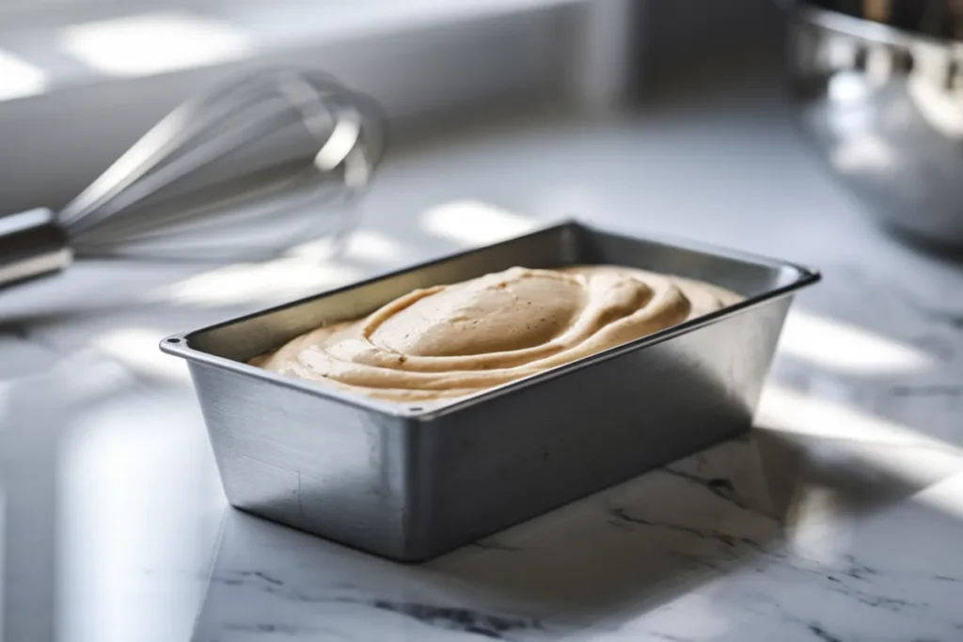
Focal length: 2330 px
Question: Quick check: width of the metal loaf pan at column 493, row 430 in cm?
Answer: 10

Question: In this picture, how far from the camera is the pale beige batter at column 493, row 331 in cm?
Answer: 91

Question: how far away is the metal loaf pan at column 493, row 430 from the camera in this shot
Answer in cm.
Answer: 85

